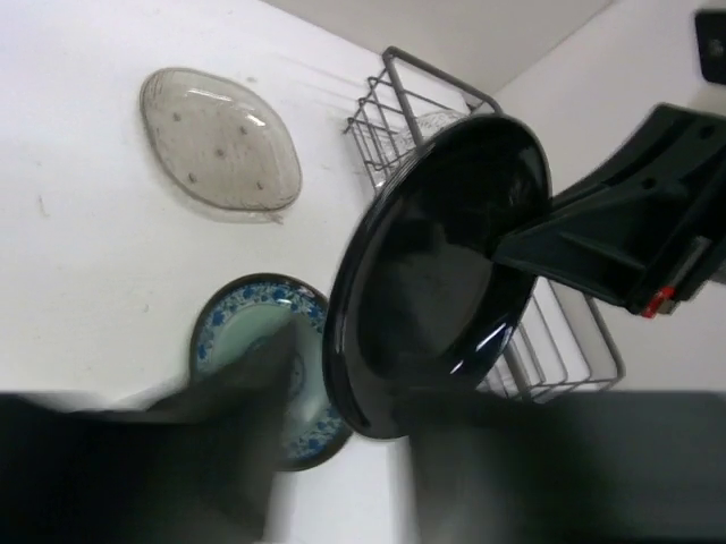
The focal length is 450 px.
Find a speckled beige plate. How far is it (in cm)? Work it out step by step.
Pixel: (220, 142)
Endpoints: (143, 119), (300, 168)
Span in the image = √((300 - 143)² + (168 - 119)²) = 164 px
Real span ≈ 15.2 cm
Distance from the camera = focal length · real span / span in the image = 450 · 15.2 / 164 = 41.7 cm
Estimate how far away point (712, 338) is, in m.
0.69
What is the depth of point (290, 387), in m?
0.12
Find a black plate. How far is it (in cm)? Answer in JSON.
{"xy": [424, 314], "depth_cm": 21.5}
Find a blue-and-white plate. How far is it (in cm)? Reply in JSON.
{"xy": [253, 305], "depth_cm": 34.9}
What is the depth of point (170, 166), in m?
0.36
